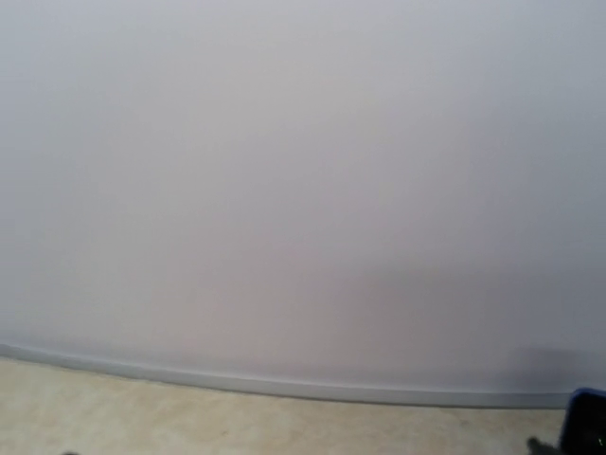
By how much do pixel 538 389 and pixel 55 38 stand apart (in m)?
0.666

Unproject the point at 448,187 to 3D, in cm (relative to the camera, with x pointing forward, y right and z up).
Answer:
(42.8, 13.6, 3.7)

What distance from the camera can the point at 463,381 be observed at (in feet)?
1.836

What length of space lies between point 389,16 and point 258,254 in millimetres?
273

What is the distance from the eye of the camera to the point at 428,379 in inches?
22.39

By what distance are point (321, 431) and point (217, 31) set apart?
1.446ft

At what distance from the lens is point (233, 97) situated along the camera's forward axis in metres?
0.422

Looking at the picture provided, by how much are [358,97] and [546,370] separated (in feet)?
1.289

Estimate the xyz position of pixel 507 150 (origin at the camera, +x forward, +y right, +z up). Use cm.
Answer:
(39.8, 18.2, 6.7)

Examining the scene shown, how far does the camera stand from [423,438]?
0.513 metres

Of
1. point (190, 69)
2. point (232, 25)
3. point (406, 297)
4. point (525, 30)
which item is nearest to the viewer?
point (525, 30)

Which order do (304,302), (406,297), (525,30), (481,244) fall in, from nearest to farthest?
(525,30) → (481,244) → (406,297) → (304,302)

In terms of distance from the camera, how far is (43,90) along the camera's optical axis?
0.453m

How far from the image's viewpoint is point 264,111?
0.424m

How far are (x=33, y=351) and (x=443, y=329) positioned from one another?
2.031ft

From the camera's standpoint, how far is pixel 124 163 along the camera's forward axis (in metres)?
0.483

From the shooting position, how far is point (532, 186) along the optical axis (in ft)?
1.346

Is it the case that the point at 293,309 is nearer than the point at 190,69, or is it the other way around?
the point at 190,69

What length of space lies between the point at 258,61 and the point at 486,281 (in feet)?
1.015

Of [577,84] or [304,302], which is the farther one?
[304,302]

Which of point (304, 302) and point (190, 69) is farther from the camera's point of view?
point (304, 302)

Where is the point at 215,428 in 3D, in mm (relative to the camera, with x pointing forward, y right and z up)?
(555, -100, -243)

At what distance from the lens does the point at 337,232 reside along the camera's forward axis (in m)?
0.479
